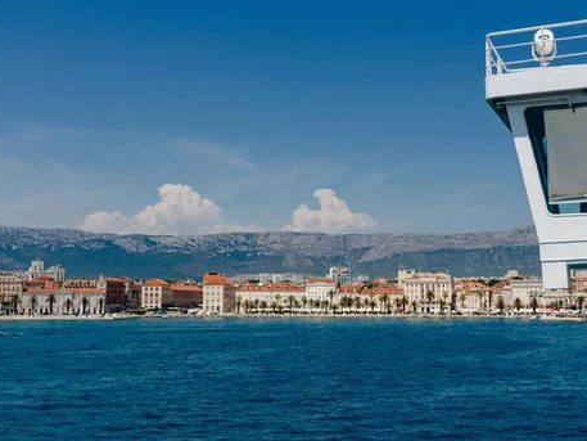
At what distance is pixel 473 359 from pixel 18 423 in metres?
36.5

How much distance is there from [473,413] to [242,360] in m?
30.9

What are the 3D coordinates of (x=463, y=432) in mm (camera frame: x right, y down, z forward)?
(6139, 7673, 27941)

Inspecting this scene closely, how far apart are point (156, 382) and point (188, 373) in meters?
5.44

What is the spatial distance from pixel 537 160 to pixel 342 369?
44007mm

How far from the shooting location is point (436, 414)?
32052mm

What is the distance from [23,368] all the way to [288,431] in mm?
32945

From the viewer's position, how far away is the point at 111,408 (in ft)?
118

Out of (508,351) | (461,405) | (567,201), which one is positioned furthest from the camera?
(508,351)

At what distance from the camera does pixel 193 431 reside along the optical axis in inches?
1148

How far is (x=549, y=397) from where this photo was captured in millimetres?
36795

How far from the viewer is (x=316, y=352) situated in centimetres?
6922

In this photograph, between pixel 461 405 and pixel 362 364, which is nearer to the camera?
pixel 461 405

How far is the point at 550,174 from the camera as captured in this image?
9556 mm

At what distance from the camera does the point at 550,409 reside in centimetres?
3325

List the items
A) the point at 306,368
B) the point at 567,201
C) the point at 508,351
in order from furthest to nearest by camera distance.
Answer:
the point at 508,351, the point at 306,368, the point at 567,201

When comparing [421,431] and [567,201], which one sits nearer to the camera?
[567,201]

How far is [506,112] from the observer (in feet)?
32.0

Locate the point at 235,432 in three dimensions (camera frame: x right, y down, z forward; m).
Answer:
(-2.14, 7.86, 28.74)

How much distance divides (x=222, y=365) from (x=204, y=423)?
25.8 meters

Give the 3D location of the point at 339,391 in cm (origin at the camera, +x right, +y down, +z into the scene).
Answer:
(241, 890, 4032)

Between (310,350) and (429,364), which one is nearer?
(429,364)

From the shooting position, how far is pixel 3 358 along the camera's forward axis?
215ft
